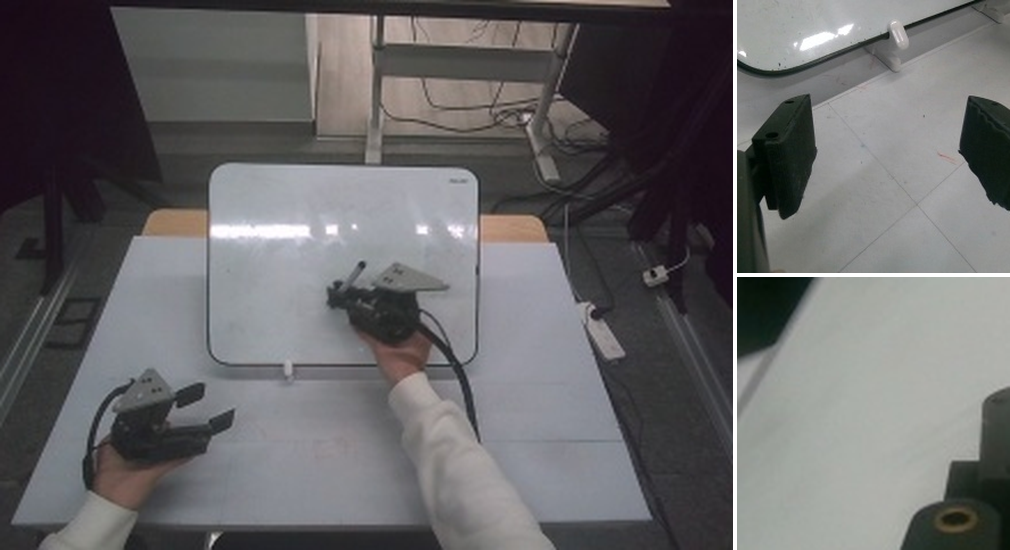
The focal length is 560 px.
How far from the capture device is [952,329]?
173mm

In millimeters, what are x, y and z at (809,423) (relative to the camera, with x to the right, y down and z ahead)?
(-22, 4, 217)

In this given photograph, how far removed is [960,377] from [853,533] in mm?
57

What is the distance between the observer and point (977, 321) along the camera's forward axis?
6.47 inches

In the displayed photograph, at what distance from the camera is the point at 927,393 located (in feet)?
0.56

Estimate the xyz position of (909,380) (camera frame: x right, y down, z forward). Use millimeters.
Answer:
(12, -11, 180)

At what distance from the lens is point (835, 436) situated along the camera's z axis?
201 millimetres

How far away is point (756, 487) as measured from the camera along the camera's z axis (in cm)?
23.0

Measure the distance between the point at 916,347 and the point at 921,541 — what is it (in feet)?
0.40

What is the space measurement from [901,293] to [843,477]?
0.07m

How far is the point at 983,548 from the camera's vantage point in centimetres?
6.5

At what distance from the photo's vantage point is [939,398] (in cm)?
16.6

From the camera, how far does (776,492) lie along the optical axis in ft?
0.71

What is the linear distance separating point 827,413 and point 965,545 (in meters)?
0.15

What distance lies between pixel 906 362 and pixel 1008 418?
0.10m

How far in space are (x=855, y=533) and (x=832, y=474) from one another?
0.03m

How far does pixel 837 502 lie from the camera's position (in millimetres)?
186

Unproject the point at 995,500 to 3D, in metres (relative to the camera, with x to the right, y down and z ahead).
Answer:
(0.017, 0.012, 0.075)
